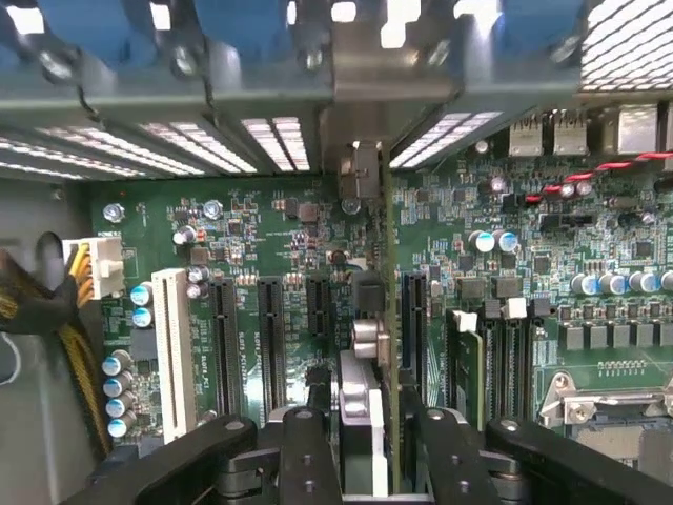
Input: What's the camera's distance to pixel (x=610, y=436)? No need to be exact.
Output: 19 cm
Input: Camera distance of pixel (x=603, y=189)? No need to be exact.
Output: 18 cm
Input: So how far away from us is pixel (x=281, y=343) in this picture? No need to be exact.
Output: 18 cm
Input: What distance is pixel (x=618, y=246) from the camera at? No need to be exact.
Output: 18 cm
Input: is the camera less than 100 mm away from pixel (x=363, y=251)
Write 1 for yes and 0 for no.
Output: 0
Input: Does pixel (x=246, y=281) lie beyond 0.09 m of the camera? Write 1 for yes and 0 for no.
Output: 1
